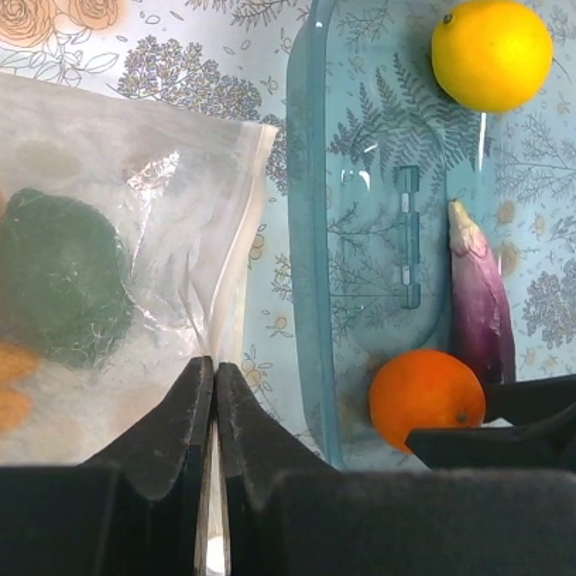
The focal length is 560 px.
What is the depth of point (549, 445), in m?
0.263
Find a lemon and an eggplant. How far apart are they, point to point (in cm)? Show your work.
Lemon: pixel (492, 44), depth: about 34.5 cm
Eggplant: pixel (482, 338), depth: about 40.8 cm
Gap in the image plane: about 19.0 cm
Depth gap = 40.8 - 34.5 = 6.3 cm
Straight-line distance = sqrt(gap in the image plane^2 + depth gap^2) = sqrt(19.0^2 + 6.3^2) = 20.0 cm
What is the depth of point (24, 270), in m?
0.290
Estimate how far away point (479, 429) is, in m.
0.303
